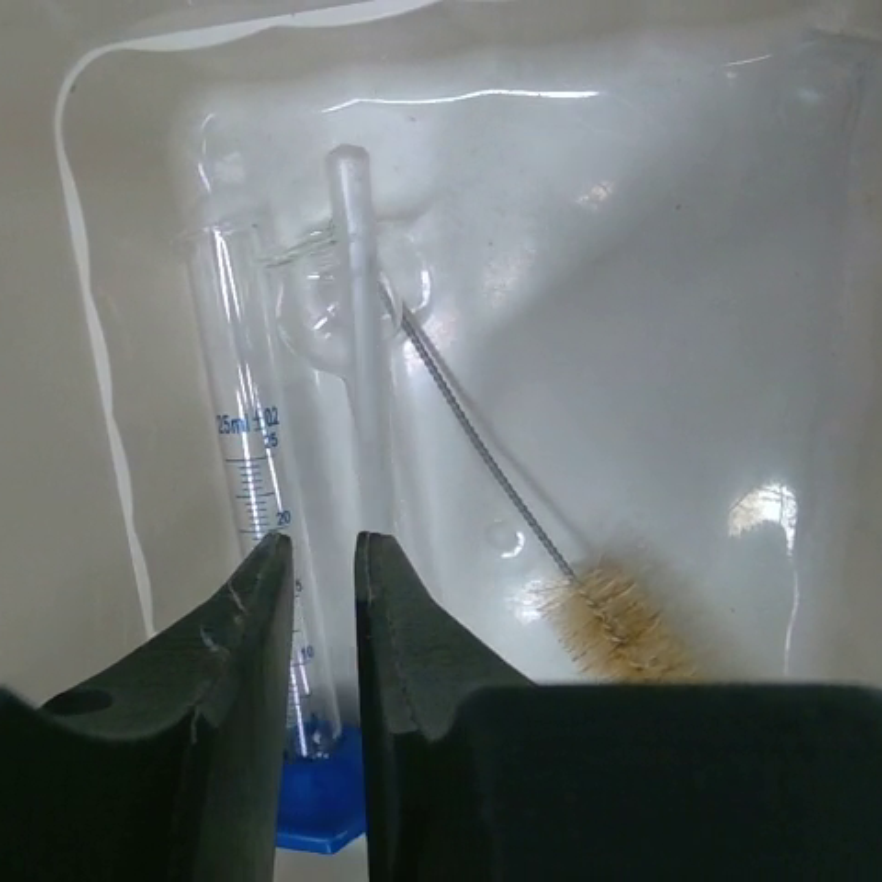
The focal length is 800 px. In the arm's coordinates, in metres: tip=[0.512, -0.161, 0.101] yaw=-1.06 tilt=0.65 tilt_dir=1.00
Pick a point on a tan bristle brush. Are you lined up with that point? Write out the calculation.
Tan bristle brush: pixel (623, 644)
Where the gripper would land if it went straight down: (431, 443)
Offset right in the picture ≈ 0.055 m
Offset up in the picture ≈ -0.051 m
Picture right, in the arm's axes = (cos(yaw), sin(yaw)) = (cos(-1.06), sin(-1.06)) = (0.489, -0.872)
Picture up, in the arm's axes = (-sin(yaw), cos(yaw)) = (0.872, 0.489)
Move = offset right × picture right + offset up × picture up = 0.055 × (0.489, -0.872) + (-0.051) × (0.872, 0.489) = (-0.018, -0.073) m
Goal = tip + move = (0.512, -0.161) + (-0.018, -0.073) = (0.494, -0.234) m
Distance to move = √((-0.018)² + (-0.073)²) = 0.075 m
Lined up (within 0.02 m)? 0.075 ≥ 0.02, so no
